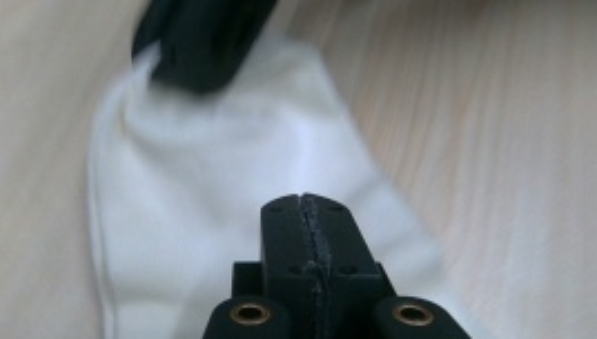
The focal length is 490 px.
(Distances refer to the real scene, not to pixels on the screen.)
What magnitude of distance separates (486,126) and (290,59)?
0.07 m

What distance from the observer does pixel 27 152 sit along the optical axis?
0.16 m

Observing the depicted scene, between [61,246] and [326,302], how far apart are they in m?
0.11

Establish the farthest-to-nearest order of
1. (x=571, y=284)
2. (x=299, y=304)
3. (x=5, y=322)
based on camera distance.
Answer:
1. (x=571, y=284)
2. (x=5, y=322)
3. (x=299, y=304)

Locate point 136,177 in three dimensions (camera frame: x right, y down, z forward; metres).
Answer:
(-0.051, 0.002, 0.149)

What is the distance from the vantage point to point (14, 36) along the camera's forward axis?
7.25 inches

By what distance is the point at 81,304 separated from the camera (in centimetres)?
13.0

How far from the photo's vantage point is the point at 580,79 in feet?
0.64

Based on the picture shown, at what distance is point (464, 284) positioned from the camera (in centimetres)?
14.4

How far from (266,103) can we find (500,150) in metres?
0.08

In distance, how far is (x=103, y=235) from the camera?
0.460ft

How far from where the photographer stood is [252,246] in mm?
139

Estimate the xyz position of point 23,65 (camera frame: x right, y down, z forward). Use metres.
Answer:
(-0.104, -0.039, 0.177)

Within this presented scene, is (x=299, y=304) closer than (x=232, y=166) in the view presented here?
Yes

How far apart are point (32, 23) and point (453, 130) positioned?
167 millimetres

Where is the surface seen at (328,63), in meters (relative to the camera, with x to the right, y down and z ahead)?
(0.011, -0.040, 0.189)

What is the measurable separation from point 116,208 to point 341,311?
0.10m

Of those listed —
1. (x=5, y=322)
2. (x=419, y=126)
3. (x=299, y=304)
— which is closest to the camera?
(x=299, y=304)

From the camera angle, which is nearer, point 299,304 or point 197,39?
point 299,304

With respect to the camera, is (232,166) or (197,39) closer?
(197,39)

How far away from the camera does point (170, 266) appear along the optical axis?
0.13 metres

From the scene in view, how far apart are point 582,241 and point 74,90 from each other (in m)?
0.18

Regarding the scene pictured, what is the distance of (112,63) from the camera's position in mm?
181
